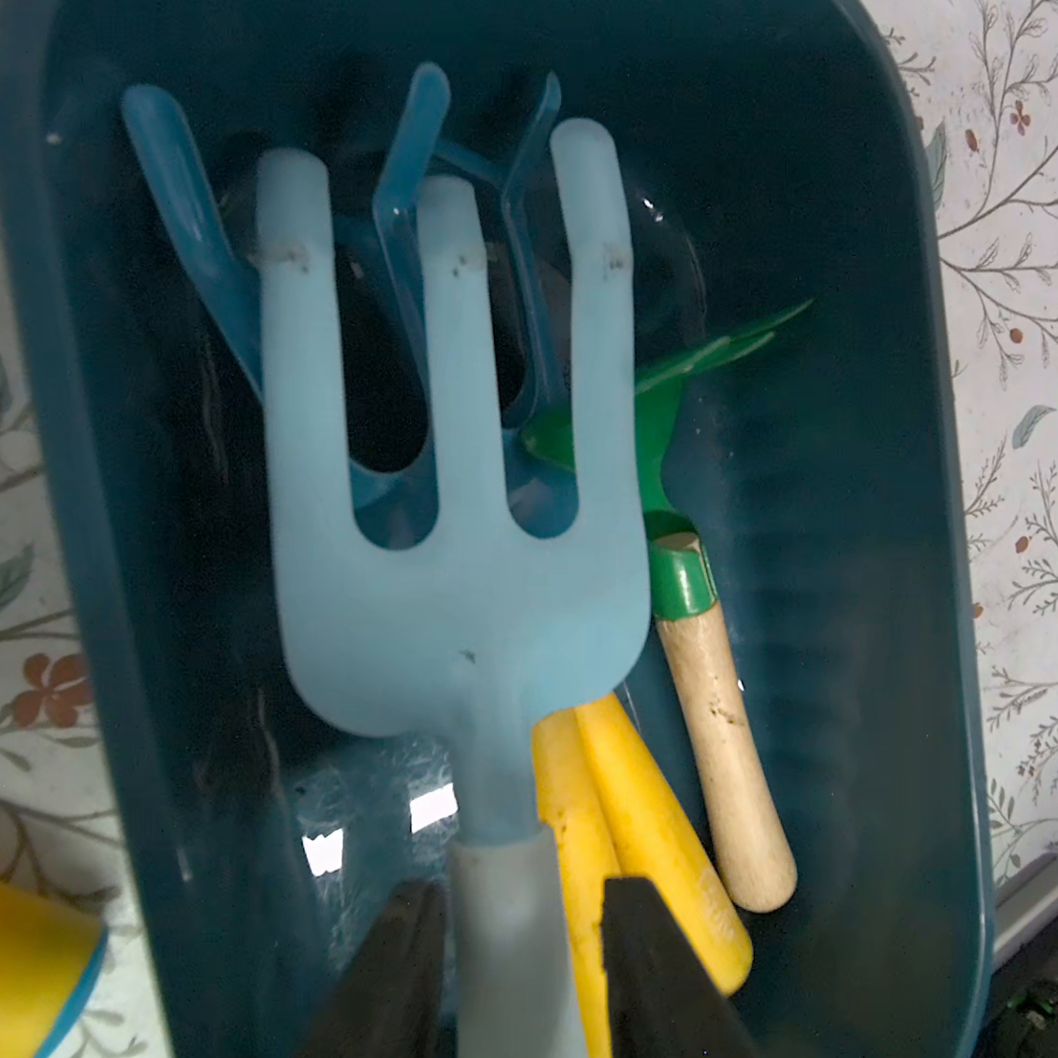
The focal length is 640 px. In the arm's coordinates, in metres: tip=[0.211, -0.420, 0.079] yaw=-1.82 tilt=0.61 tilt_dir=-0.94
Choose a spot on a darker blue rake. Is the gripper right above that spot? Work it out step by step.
Darker blue rake: at (408, 171)
Spot straight below the gripper: (540, 913)
Gap right in the image ≈ -0.014 m
Gap up in the image ≈ 0.111 m
Image right, in the arm's axes = (cos(yaw), sin(yaw)) = (cos(-1.82), sin(-1.82)) = (-0.247, -0.969)
Image up, in the arm's axes = (-sin(yaw), cos(yaw)) = (0.969, -0.247)
Move = gap right × image right + gap up × image up = -0.014 × (-0.247, -0.969) + 0.111 × (0.969, -0.247) = (0.111, -0.014) m
Goal = tip + move = (0.211, -0.420) + (0.111, -0.014) = (0.322, -0.434) m
Length of the move = √(0.111² + (-0.014)²) = 0.112 m
Lined up (within 0.02 m)? 0.112 ≥ 0.02, so no
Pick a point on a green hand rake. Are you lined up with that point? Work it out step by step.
Green hand rake: at (682, 589)
Spot straight below the gripper: (540, 913)
Gap right in the image ≈ 0.060 m
Gap up in the image ≈ 0.041 m
Image right, in the arm's axes = (cos(yaw), sin(yaw)) = (cos(-1.82), sin(-1.82)) = (-0.247, -0.969)
Image up, in the arm's axes = (-sin(yaw), cos(yaw)) = (0.969, -0.247)
Move = gap right × image right + gap up × image up = 0.060 × (-0.247, -0.969) + 0.041 × (0.969, -0.247) = (0.025, -0.068) m
Goal = tip + move = (0.211, -0.420) + (0.025, -0.068) = (0.236, -0.488) m
Length of the move = √(0.025² + (-0.068)²) = 0.072 m
Lined up (within 0.02 m)? 0.072 ≥ 0.02, so no
